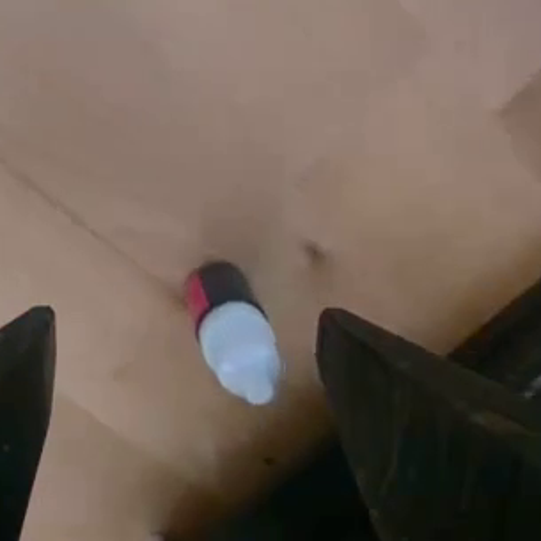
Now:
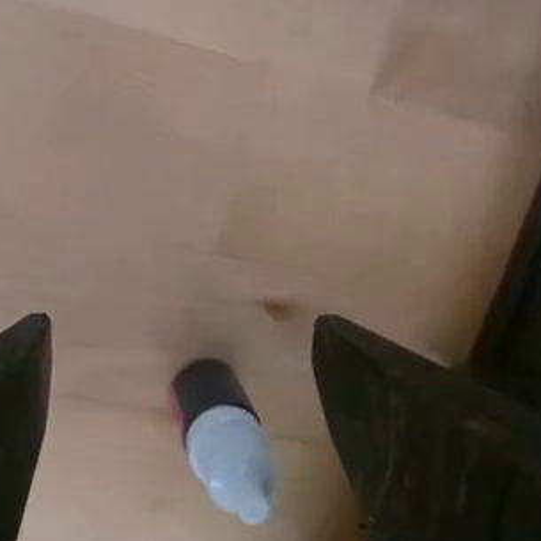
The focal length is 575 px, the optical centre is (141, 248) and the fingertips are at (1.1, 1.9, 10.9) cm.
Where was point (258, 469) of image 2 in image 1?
[267, 365]
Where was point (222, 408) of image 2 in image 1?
[244, 305]
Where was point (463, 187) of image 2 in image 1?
[510, 231]
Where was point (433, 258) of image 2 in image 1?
[454, 274]
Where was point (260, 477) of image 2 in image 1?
[265, 369]
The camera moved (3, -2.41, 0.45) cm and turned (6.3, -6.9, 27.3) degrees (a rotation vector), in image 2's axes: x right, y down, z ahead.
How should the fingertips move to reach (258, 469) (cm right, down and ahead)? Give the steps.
In image 1: (267, 365)
Lens distortion: small
With the camera's turn undone = (267, 365) rotated by (-6.3, 6.9, -27.3) degrees = (401, 343)
Parallax in x = 401 − 258 = 143 px
Pixels from centre = 401 − 141 = 260 px
Depth = (focal length × move right − pixels from centre × move ahead) ÷ parallax = (575 × 3 − 260 × 0.45) ÷ 143 = (1725 − 117) ÷ 143 = 1608 ÷ 143 = 11.2 cm
Right of the camera = (x − centre x) × depth ÷ focal length = (258 − 141) × 11.2 ÷ 575 = 2.3 cm
Down from the camera = (y − centre y) × depth ÷ focal length = (469 − 248) × 11.2 ÷ 575 = 4.3 cm
From the fingertips = (right, down, depth) − fingertips = (2.3, 4.3, 11.2) − (1.1, 1.9, 10.9) = (1.2, 2.4, 0.3) cm
Between the fingers? no
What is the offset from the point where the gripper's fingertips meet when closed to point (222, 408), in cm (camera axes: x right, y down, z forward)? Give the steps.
In image 1: (244, 305)
Lens distortion: small
With the camera's turn undone = (244, 305) rotated by (-6.3, 6.9, -27.3) degrees = (347, 297)
Parallax in x = 347 − 222 = 125 px
Pixels from centre = 347 − 141 = 206 px
Depth = (focal length × move right − pixels from centre × move ahead) ÷ parallax = (575 × 3 − 206 × 0.45) ÷ 125 = (1725 − 92.7) ÷ 125 = 1632.3 ÷ 125 = 13.1 cm
Right of the camera = (x − centre x) × depth ÷ focal length = (222 − 141) × 13.1 ÷ 575 = 1.8 cm
Down from the camera = (y − centre y) × depth ÷ focal length = (408 − 248) × 13.1 ÷ 575 = 3.6 cm
From the fingertips = (right, down, depth) − fingertips = (1.8, 3.6, 13.1) − (1.1, 1.9, 10.9) = (0.7, 1.7, 2.2) cm
Between the fingers? no
